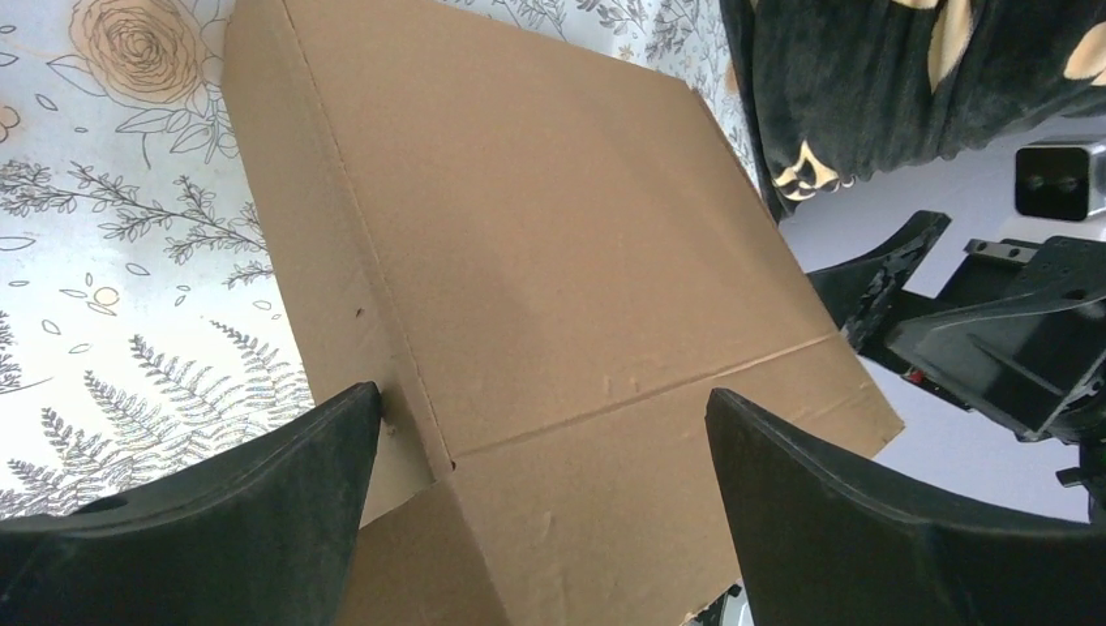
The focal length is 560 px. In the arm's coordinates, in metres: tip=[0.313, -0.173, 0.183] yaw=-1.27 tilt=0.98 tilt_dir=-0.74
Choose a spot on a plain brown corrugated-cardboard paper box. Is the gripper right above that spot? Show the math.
Plain brown corrugated-cardboard paper box: at (539, 273)
Going straight down, the gripper lands at: (520, 377)
Error right in the image ≈ 0.031 m
Error up in the image ≈ 0.018 m
Image right, in the arm's axes = (cos(yaw), sin(yaw)) = (cos(-1.27), sin(-1.27)) = (0.296, -0.955)
Image up, in the arm's axes = (-sin(yaw), cos(yaw)) = (0.955, 0.296)
Move = error right · image right + error up · image up = 0.031 · (0.296, -0.955) + 0.018 · (0.955, 0.296) = (0.026, -0.024) m
Goal = tip + move = (0.313, -0.173) + (0.026, -0.024) = (0.339, -0.197) m
Distance to move = √(0.026² + (-0.024)²) = 0.035 m
Lined up (within 0.02 m)? 0.035 ≥ 0.02, so no
